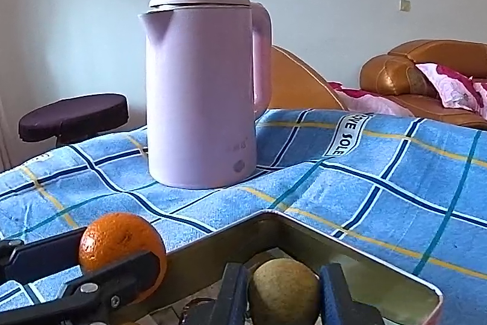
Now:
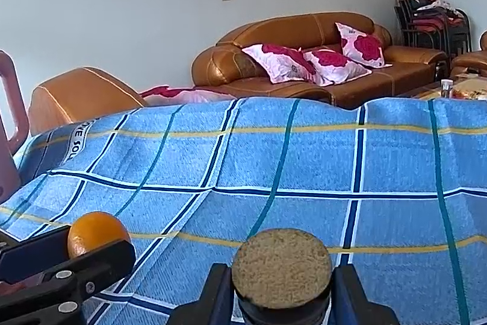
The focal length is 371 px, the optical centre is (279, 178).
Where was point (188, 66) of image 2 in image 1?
[358, 68]
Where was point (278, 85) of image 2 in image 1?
[449, 110]
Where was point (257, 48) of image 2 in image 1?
[432, 67]
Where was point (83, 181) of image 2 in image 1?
[377, 187]
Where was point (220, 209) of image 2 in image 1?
out of view
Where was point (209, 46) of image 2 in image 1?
[381, 54]
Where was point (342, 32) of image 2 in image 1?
out of view
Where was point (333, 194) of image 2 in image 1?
out of view
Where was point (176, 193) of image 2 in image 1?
out of view
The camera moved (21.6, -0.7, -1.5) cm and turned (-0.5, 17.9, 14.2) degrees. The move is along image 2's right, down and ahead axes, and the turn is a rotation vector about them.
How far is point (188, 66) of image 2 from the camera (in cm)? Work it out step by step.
Same point in image 1: (358, 68)
Lens distortion: too large to triangulate
Depth ≈ 256.2 cm
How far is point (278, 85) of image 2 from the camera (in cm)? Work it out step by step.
Same point in image 1: (449, 110)
Lens distortion: too large to triangulate
Depth ≈ 217.7 cm
